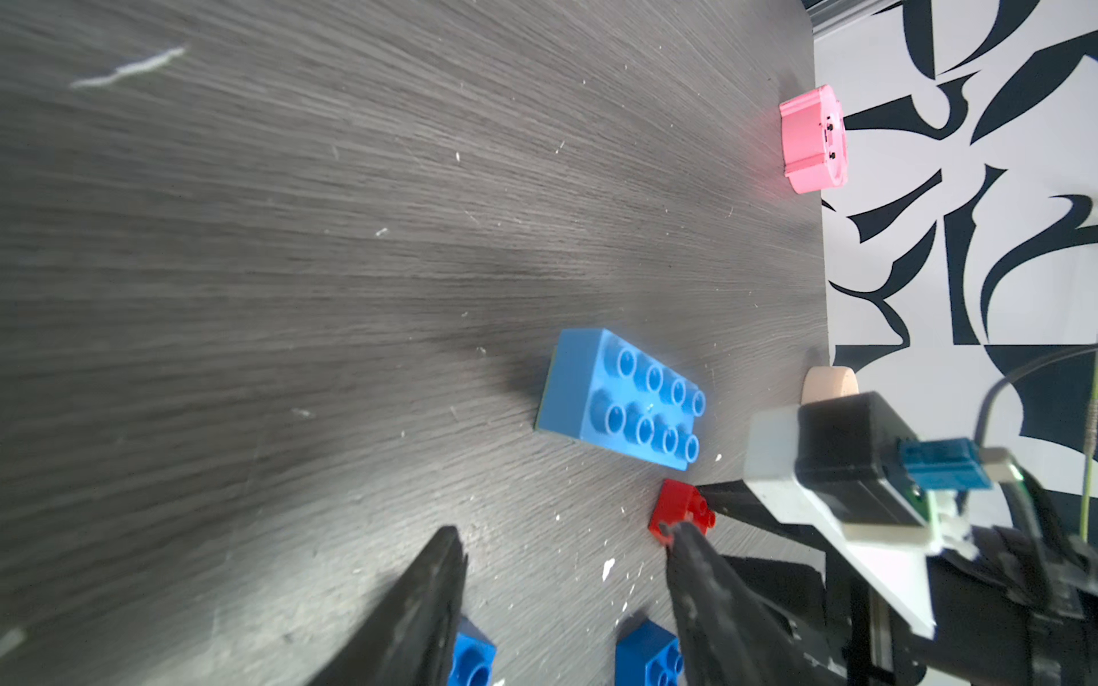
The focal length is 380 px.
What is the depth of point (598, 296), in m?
0.202
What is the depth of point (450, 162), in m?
0.144
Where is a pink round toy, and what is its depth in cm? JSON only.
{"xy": [814, 134], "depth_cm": 42.0}
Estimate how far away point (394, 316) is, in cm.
12.8
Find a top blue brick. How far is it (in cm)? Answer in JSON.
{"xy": [615, 401], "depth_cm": 11.7}
